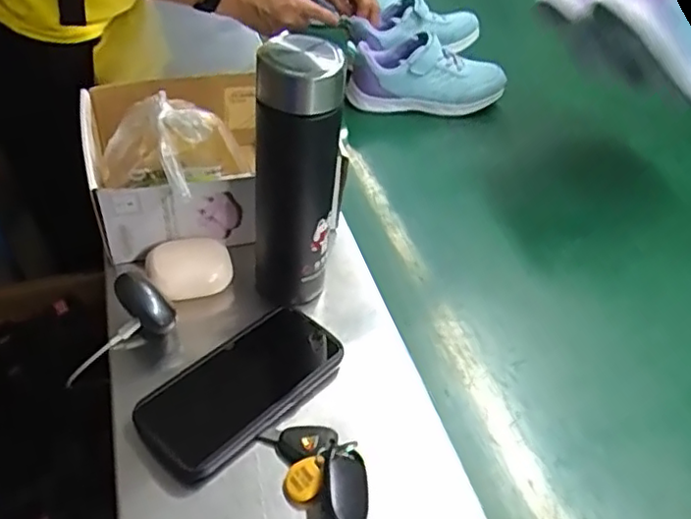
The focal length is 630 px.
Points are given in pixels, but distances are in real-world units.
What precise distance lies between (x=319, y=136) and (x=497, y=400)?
0.267 metres

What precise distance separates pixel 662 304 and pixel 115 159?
54.0 centimetres

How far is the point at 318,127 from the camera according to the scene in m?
0.447

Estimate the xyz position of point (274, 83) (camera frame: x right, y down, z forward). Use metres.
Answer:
(-0.049, -0.121, 0.432)

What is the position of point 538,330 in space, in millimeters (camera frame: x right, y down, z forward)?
(184, 68, 600)

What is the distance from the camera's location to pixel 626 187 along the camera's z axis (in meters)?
0.745

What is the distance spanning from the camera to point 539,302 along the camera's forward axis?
63.0 centimetres

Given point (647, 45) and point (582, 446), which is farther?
point (647, 45)

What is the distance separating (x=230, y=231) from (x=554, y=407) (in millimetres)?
329

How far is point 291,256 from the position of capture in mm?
527

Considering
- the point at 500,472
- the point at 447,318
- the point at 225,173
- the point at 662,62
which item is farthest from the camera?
the point at 662,62

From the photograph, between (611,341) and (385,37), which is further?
(385,37)

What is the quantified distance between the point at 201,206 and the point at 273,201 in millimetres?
86

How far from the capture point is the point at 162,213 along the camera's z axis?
21.59 inches

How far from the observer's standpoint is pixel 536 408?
0.532m

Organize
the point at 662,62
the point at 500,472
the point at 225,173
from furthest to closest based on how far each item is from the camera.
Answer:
the point at 662,62, the point at 225,173, the point at 500,472

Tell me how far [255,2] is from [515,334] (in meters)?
0.528

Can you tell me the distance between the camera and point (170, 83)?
65.4cm

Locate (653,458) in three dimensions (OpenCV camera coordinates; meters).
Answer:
(0.246, 0.159, 0.503)

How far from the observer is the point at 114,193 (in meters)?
0.522

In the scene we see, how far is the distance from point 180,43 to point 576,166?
55.9 cm

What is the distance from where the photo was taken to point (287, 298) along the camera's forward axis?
0.554 metres

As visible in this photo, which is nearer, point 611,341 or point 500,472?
point 500,472
